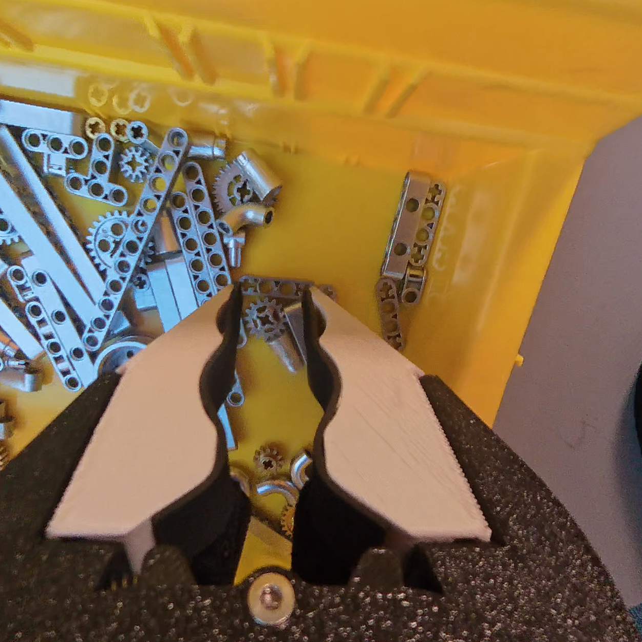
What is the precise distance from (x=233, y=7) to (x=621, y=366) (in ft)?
0.648

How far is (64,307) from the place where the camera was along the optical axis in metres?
0.153

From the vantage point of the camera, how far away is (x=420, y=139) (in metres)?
0.123

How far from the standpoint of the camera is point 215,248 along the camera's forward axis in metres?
0.154

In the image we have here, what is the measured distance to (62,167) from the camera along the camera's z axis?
0.143 meters

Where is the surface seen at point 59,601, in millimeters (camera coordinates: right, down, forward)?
(-35, 37, 50)

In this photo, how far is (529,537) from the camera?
0.216 ft

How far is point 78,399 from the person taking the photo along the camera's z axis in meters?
0.081

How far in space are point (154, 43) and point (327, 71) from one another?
1.49 inches

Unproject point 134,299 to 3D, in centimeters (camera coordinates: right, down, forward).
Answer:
(-7.4, -0.8, 15.5)

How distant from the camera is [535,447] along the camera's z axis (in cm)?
19.7

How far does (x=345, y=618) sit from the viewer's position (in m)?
0.050

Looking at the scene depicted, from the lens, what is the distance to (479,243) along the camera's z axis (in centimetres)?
13.4

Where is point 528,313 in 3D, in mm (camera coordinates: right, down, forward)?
(59, -2, 127)
